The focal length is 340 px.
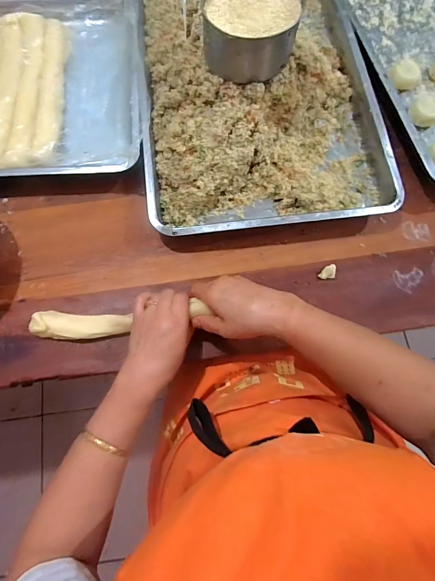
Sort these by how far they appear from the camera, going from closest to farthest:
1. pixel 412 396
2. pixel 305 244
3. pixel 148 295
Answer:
pixel 412 396
pixel 148 295
pixel 305 244

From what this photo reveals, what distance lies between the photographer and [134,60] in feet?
1.774

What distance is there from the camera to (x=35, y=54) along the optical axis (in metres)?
0.553

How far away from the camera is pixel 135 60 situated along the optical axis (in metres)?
0.540

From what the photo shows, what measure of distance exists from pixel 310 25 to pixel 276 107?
27.4 centimetres

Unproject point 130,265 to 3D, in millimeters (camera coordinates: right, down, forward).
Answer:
(-143, -43, 528)

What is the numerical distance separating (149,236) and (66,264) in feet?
0.470

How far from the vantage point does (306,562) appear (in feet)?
0.680

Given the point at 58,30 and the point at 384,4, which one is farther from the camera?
the point at 384,4

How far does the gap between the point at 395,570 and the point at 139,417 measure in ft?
0.905

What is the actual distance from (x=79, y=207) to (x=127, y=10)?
1.252 ft

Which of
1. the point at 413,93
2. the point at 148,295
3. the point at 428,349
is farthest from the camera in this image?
the point at 428,349

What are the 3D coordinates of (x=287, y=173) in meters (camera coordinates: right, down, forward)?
(0.113, -0.197, 0.549)

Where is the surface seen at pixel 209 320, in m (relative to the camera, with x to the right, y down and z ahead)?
(-0.013, 0.035, 0.437)

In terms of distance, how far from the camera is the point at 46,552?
333 mm

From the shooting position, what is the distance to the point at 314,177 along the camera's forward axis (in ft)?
1.794

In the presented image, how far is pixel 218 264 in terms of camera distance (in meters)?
0.541

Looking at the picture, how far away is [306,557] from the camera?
8.27 inches

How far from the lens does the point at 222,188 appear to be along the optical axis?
20.83 inches

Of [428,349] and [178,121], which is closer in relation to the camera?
[178,121]

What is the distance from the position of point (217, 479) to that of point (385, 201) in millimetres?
482

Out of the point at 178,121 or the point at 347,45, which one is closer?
the point at 178,121

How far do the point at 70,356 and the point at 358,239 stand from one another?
1.593ft
